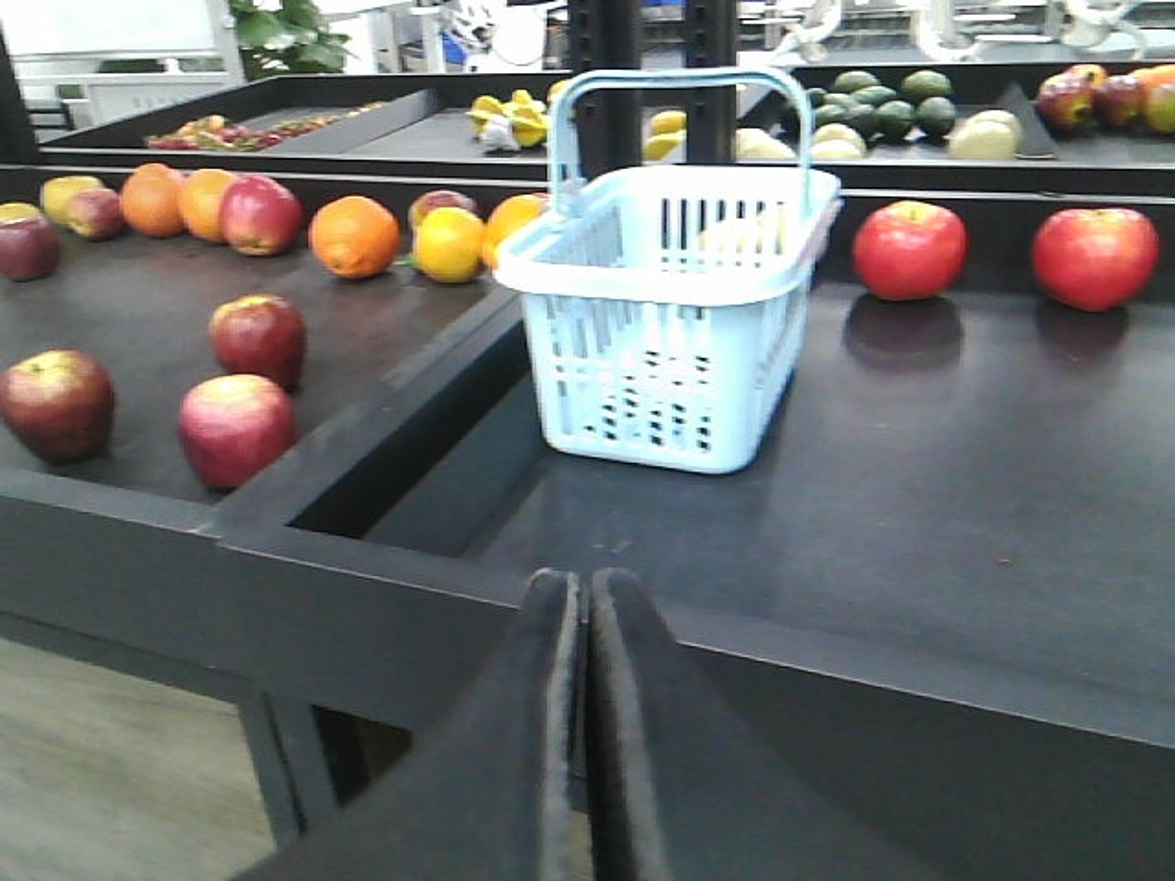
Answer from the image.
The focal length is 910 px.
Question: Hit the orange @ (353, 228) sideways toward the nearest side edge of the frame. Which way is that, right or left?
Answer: left

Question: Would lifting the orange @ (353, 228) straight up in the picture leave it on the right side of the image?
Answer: no

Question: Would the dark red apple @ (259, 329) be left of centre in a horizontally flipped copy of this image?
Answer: no

